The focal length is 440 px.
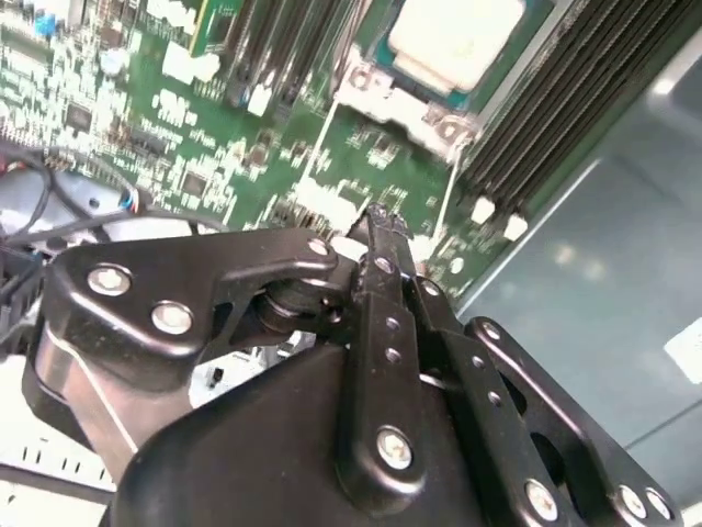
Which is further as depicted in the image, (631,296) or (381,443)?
(631,296)

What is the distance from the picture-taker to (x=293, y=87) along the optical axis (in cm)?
18.9

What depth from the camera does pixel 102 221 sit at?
21.7 cm

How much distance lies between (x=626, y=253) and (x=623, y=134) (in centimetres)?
6.2

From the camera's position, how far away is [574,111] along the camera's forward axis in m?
0.195

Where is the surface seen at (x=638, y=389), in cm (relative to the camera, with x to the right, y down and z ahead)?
(9.6, 4.2, 14.3)

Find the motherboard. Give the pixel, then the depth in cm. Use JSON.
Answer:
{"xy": [166, 131], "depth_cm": 20.5}

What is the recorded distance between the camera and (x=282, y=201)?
22.5 cm

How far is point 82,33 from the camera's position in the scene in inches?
7.11

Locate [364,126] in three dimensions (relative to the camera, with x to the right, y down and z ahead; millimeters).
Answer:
(7, -63, 203)

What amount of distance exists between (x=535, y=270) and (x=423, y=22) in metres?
0.124

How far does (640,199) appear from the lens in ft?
0.570

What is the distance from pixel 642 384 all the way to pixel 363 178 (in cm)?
14.3

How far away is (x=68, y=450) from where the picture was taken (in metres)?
0.214

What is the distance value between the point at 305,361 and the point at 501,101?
0.164 metres

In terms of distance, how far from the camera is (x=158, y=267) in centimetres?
7.8

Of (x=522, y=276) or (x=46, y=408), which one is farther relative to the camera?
(x=522, y=276)

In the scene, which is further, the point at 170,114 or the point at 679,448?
the point at 170,114
